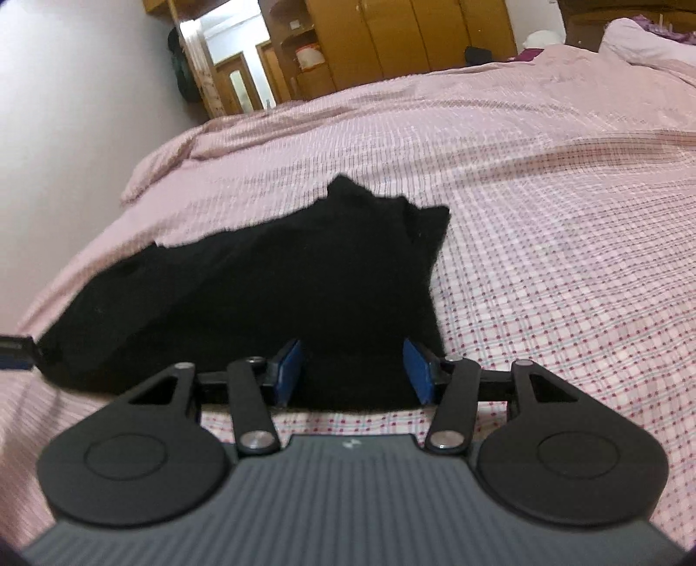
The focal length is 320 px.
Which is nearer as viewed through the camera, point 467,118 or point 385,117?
point 467,118

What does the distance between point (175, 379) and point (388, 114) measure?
0.720m

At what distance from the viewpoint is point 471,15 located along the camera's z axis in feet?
6.455

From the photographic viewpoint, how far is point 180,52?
223.3cm

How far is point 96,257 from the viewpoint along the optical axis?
0.458 meters

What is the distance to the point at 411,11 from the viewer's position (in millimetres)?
2024

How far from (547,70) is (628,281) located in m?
1.057

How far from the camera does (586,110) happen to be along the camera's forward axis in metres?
0.367

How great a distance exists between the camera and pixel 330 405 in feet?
0.465

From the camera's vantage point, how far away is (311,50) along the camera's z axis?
243.9 cm

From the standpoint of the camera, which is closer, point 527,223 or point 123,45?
point 527,223

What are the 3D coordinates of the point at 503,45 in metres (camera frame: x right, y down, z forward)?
(1.287, -2.000, 2.081)

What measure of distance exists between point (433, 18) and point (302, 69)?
1.316 m

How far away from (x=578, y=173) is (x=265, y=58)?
11.670ft

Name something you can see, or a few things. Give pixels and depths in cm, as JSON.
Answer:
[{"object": "doorway", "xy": [235, 73], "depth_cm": 293.3}, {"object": "wooden wardrobe", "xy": [391, 39], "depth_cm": 220.5}]

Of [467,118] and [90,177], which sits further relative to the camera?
[90,177]

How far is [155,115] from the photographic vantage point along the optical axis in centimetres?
224.1

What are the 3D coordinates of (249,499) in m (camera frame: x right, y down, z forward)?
(-0.017, 0.036, 0.041)
